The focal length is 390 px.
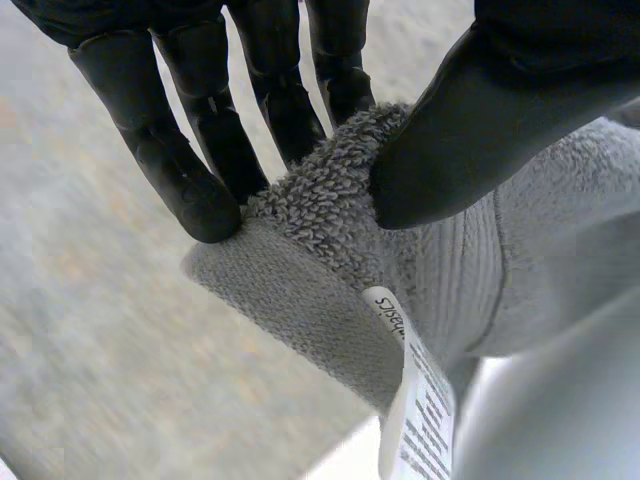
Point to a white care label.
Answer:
(410, 401)

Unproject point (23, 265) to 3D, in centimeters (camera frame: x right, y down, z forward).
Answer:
(-35.8, 2.7, 46.8)

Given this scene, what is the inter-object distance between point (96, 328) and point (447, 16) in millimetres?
681

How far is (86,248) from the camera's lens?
19.04 inches

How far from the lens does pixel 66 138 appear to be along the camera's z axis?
19.16 inches

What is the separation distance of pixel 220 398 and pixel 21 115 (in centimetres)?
43.1

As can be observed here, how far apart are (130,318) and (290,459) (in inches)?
11.00

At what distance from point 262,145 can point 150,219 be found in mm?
178

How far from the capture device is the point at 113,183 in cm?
49.5

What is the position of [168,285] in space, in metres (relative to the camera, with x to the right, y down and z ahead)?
(-0.195, 0.054, 0.501)

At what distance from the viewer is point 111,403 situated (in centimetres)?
47.8

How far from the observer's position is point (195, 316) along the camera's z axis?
506mm

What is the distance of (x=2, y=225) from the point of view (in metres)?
0.47

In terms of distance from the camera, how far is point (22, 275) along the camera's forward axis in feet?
1.53

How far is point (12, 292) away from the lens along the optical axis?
464mm
